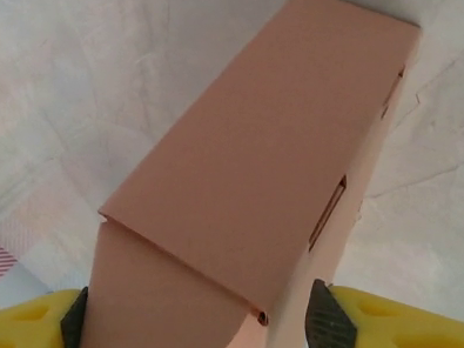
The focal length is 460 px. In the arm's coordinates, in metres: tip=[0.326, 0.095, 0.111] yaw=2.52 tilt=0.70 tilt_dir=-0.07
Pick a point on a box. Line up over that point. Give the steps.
Box: pixel (236, 212)
Going straight down, the gripper lands at: (384, 57)
Gap right in the image ≈ -0.002 m
Gap up in the image ≈ 0.012 m (measured parallel to the ground, though from here the point appears below the landing spot)
Image right, in the arm's axes = (cos(yaw), sin(yaw)) = (cos(2.52), sin(2.52)) = (-0.813, 0.582)
Image up, in the arm's axes = (-sin(yaw), cos(yaw)) = (-0.582, -0.813)
Move = gap right · image right + gap up · image up = -0.002 · (-0.813, 0.582) + 0.012 · (-0.582, -0.813) = (-0.005, -0.011) m
Goal = tip + move = (0.326, 0.095) + (-0.005, -0.011) = (0.321, 0.084) m
Distance to move = √((-0.005)² + (-0.011)²) = 0.012 m
Lined up before the move (within 0.02 m)? 0.012 < 0.02, so yes
